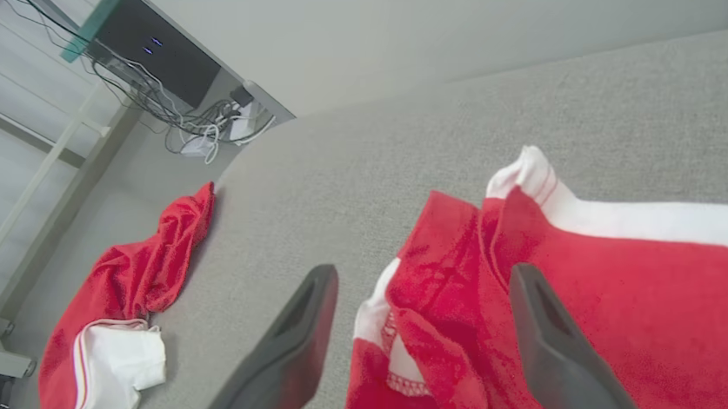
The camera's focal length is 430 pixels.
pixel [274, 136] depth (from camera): 53 cm
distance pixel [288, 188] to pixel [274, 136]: 14 cm
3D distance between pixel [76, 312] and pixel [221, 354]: 21 cm
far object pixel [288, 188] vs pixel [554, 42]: Pixel [554, 42]
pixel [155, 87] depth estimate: 179 cm
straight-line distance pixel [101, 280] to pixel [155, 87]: 152 cm
